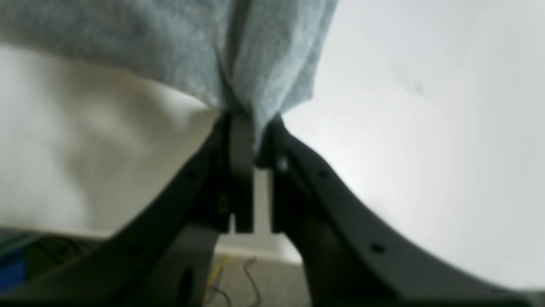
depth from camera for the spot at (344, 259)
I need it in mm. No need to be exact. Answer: Approximately 63 millimeters.
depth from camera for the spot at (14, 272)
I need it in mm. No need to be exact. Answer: Approximately 306 millimeters.
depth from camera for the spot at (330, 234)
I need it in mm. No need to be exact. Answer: Approximately 67 millimeters.
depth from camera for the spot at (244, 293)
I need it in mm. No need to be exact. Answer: Approximately 916 millimeters.
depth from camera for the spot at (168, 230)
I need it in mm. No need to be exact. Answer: Approximately 63 millimeters.
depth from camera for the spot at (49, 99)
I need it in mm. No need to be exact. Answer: Approximately 164 millimeters.
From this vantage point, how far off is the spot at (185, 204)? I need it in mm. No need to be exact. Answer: Approximately 71 millimeters.
